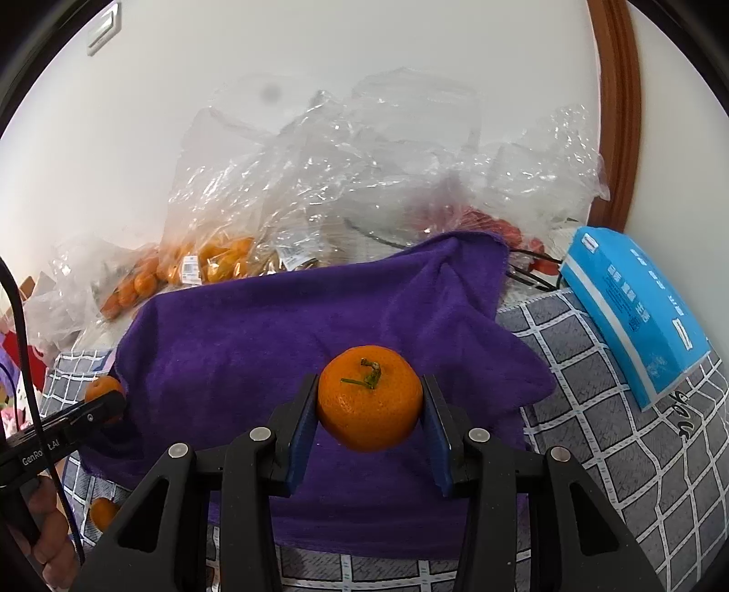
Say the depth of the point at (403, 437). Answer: roughly 97 mm
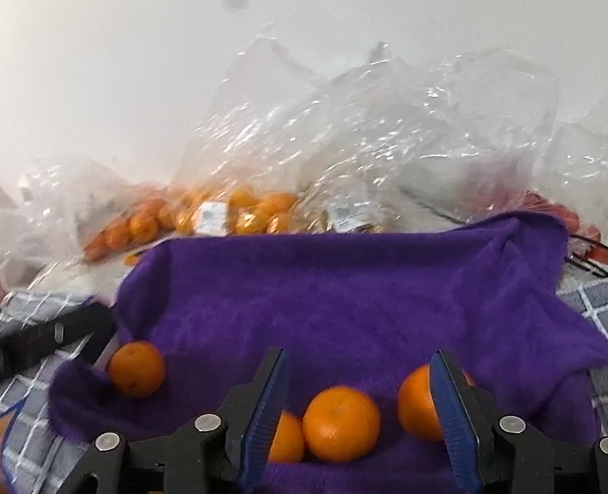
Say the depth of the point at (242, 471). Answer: roughly 63 mm
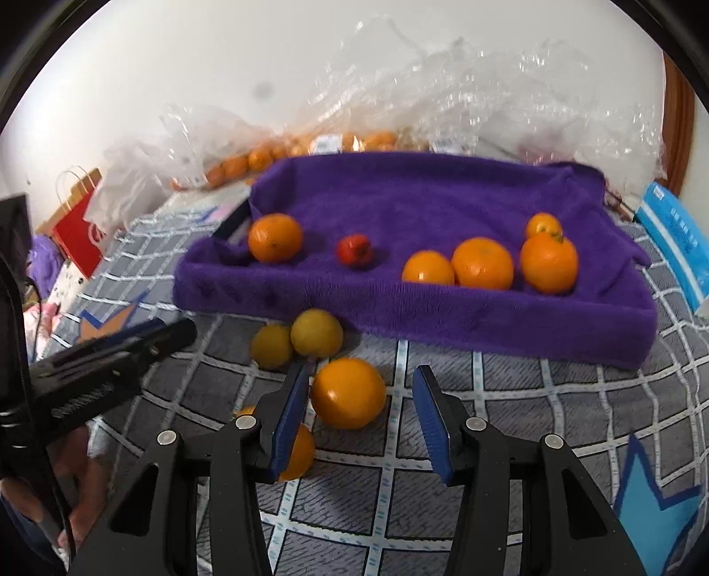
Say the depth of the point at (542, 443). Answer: roughly 60 mm
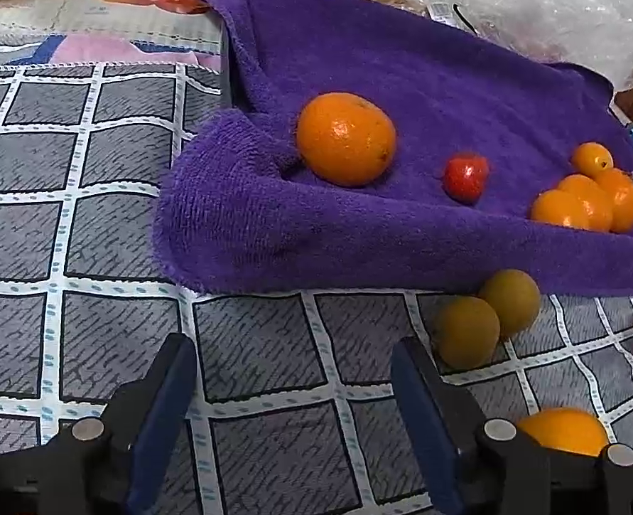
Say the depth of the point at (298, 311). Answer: roughly 141 mm
